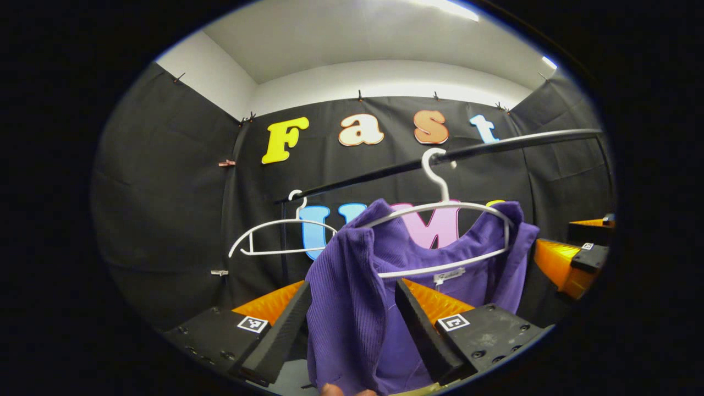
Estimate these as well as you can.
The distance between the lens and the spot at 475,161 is 0.768 m.
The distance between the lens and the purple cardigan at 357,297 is 0.164 m.
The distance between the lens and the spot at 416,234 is 0.742 m.
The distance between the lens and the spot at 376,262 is 0.219 m.
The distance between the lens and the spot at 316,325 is 0.172 m.
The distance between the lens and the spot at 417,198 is 0.778 m.
